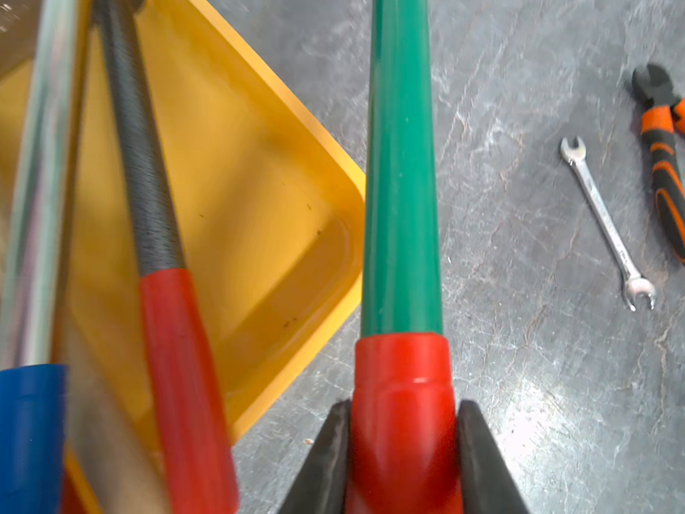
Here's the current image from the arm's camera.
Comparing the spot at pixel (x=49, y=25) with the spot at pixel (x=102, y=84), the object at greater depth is the spot at pixel (x=102, y=84).
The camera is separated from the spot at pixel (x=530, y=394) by 0.249 metres.
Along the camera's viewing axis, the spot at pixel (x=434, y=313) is 0.089 metres out.
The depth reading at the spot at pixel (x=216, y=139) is 0.289 metres.
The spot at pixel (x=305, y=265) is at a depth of 0.273 metres.
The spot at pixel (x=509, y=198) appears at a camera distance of 0.265 metres.
